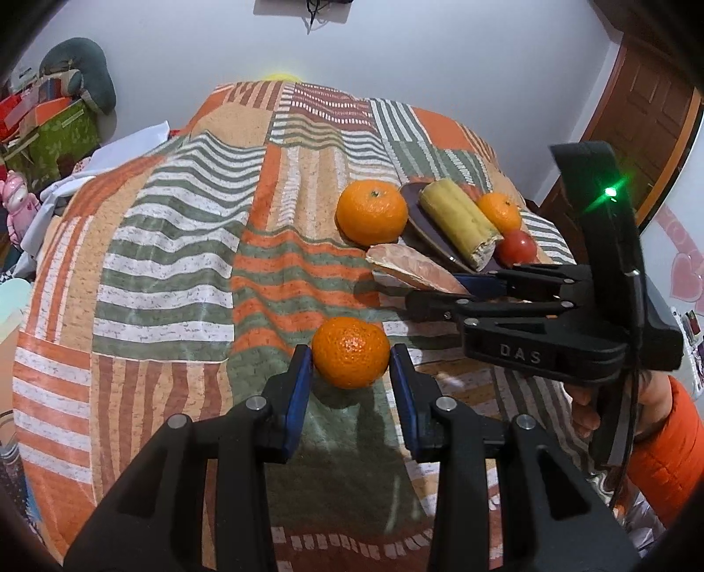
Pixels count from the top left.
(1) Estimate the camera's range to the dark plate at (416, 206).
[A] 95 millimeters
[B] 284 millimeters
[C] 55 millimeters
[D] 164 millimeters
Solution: [B] 284 millimeters
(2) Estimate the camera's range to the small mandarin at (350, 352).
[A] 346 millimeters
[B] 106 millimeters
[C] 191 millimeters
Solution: [B] 106 millimeters
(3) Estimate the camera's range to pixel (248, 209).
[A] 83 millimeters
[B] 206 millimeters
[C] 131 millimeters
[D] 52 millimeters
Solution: [B] 206 millimeters
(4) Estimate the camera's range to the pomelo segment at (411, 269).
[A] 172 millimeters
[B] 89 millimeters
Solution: [A] 172 millimeters
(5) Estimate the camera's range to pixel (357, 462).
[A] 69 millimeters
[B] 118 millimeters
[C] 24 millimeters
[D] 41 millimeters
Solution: [B] 118 millimeters
